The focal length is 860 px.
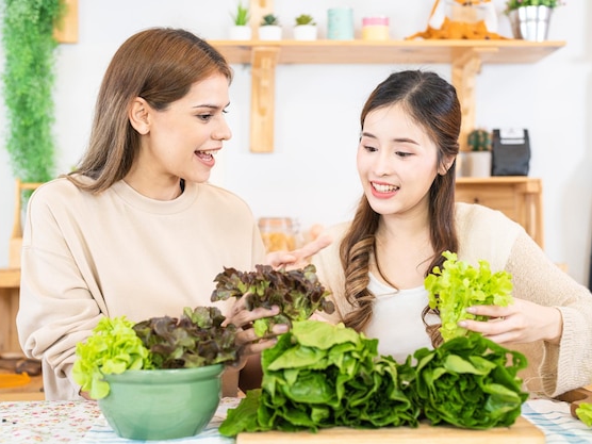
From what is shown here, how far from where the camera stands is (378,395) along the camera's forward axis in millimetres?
1361

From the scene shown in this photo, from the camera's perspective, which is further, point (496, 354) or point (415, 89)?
point (415, 89)

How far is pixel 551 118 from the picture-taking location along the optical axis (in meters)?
4.05

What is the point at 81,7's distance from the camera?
13.0 feet

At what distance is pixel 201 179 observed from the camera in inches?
85.9

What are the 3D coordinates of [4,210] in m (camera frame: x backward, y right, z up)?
(-3.99, -1.35, 0.05)

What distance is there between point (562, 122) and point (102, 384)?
3211 mm

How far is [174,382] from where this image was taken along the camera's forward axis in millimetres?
1332

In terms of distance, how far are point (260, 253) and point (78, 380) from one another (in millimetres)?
1075

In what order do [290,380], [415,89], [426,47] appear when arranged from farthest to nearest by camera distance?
1. [426,47]
2. [415,89]
3. [290,380]

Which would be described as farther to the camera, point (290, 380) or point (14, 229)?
point (14, 229)

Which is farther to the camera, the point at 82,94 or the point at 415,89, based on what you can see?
the point at 82,94

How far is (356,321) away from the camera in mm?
2113

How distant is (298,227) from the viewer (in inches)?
154

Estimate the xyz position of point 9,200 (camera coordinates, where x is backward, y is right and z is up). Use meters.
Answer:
(-3.97, -1.33, 0.10)

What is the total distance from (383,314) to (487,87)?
2.20 metres

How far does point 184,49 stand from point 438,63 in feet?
6.99

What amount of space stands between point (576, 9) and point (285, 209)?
1.65 metres

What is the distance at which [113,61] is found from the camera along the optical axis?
216cm

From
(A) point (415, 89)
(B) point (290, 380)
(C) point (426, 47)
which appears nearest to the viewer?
(B) point (290, 380)

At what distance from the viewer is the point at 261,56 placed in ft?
12.4

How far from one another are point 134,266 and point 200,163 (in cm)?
31

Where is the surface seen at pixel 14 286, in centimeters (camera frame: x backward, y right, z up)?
(-370, -121, -28)
